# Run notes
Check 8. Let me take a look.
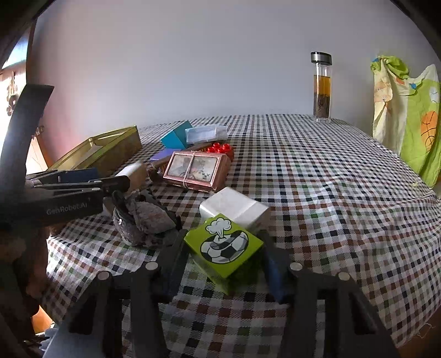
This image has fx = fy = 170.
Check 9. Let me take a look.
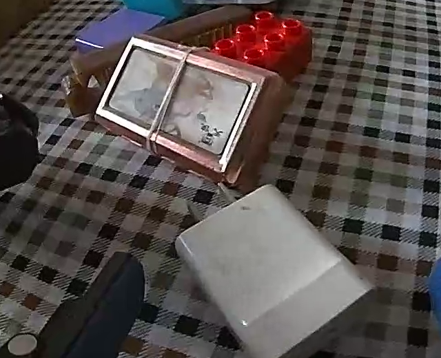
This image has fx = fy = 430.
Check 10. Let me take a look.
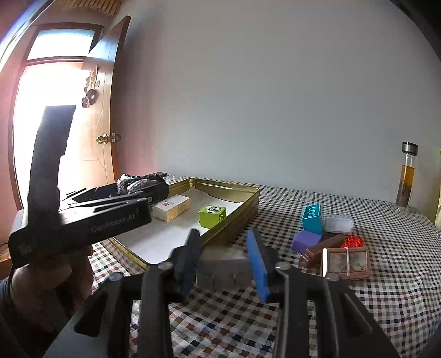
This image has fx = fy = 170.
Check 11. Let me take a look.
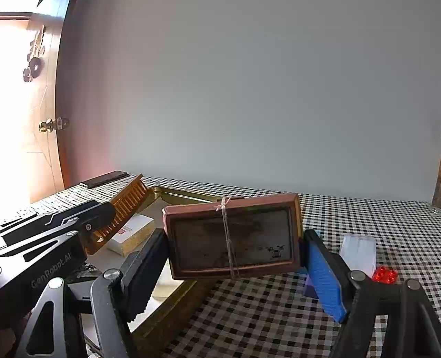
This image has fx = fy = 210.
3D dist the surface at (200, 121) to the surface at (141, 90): 25.0 centimeters
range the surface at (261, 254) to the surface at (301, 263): 2.2 centimeters
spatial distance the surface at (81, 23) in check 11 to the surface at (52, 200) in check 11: 88.9 centimeters
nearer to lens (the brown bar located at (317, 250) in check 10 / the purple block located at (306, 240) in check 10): the brown bar
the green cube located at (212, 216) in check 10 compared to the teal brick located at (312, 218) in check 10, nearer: the teal brick
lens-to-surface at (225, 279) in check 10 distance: 9.6 centimeters
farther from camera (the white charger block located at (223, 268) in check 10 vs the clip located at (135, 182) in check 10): the clip
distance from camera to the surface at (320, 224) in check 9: 14.0 centimeters
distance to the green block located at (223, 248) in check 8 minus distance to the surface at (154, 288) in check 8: 2.7 centimeters
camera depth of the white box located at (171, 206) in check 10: 31.5 centimeters
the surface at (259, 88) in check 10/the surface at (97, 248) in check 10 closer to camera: the surface at (97, 248) in check 10
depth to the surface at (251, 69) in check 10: 47.9 centimeters
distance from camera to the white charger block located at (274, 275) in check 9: 10.8 centimeters
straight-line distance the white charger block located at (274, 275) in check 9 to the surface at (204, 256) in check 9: 2.0 centimeters
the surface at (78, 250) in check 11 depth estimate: 9.7 centimeters
